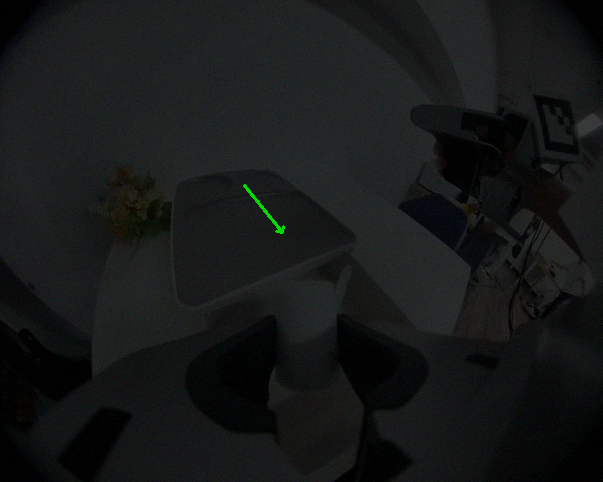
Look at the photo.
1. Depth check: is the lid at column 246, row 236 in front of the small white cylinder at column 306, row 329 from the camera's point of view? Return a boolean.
false
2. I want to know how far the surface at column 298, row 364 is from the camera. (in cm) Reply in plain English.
About 7.8 cm.
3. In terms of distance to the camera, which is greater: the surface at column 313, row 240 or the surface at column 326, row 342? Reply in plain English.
The surface at column 313, row 240 is the more distant one.
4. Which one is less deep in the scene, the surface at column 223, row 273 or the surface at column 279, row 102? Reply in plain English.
It's the surface at column 223, row 273.
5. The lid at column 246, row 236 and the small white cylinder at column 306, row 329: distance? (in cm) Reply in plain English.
I get 11.9 cm.
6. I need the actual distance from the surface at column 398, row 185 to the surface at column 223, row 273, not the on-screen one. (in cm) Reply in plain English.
~125.5 cm
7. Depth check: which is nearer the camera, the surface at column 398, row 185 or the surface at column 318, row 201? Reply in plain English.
The surface at column 318, row 201 is in front.
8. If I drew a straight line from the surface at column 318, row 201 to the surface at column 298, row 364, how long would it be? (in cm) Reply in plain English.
Roughly 39.1 cm.
